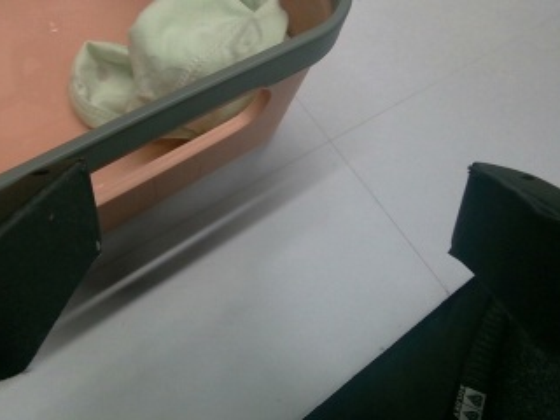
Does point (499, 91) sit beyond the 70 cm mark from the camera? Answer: no
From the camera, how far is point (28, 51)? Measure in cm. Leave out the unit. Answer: 19.8
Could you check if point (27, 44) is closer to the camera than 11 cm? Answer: no
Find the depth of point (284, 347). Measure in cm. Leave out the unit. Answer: 17.4
